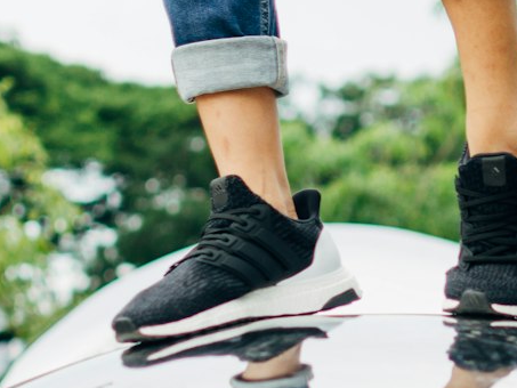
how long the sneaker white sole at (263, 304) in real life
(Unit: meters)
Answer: around 0.26 m
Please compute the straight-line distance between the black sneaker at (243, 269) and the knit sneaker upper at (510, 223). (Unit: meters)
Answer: Roughly 0.31 m in a straight line.
